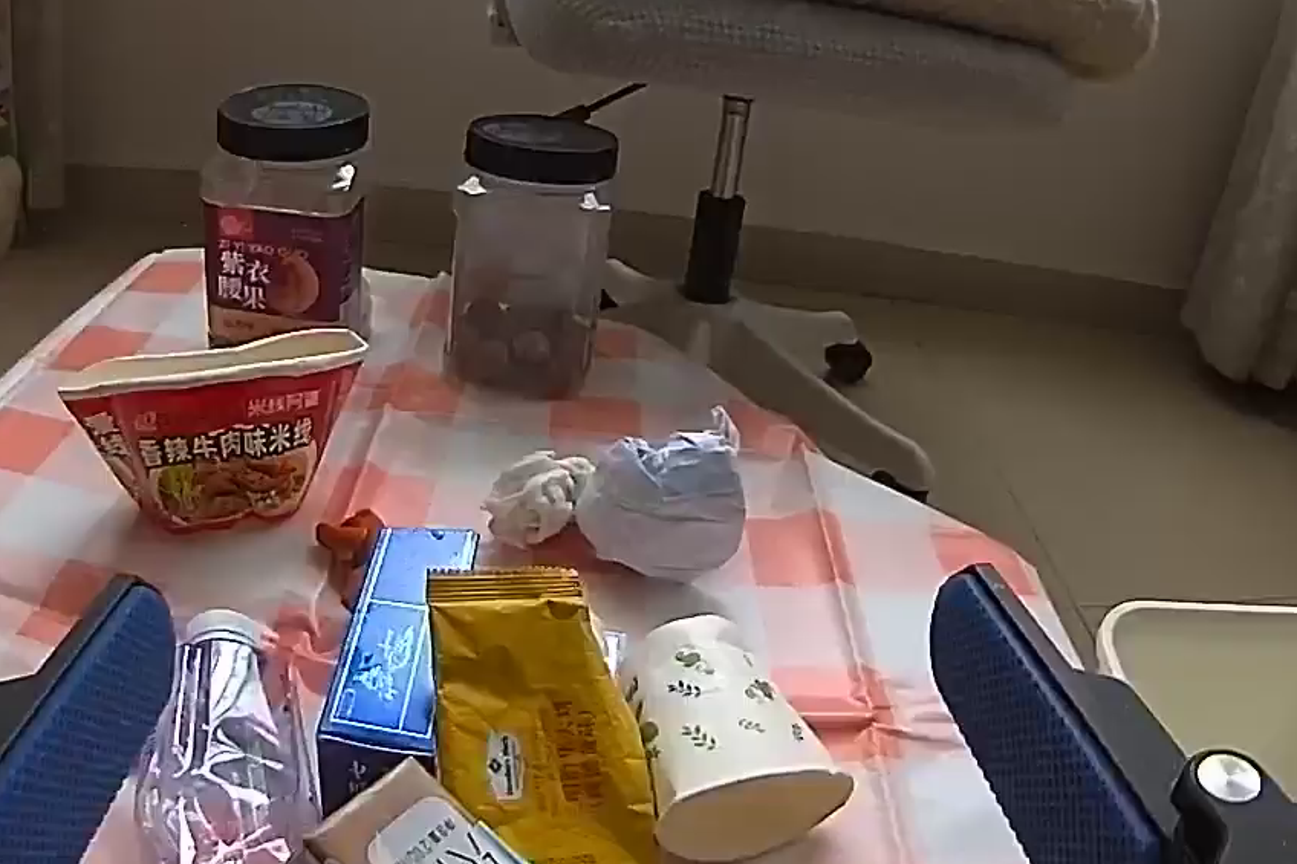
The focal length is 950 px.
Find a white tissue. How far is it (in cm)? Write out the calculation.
Location: (534, 497)
Edge pixels: (514, 546), (553, 452)
Apparent size = √((553 - 514)² + (546 - 452)²) = 102 px
True size ≈ 5.0 cm
Distance from the camera = focal length × true size / apparent size = 950 × 5.0 / 102 = 46.6 cm
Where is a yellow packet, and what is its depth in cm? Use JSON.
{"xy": [543, 731], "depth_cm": 30.1}
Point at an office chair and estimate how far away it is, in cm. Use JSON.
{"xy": [777, 29], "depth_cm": 61.9}
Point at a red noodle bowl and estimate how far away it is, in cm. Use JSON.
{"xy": [213, 428], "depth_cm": 41.5}
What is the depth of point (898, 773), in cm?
34.2
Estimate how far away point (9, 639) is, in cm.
35.2
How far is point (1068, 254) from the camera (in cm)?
147.5
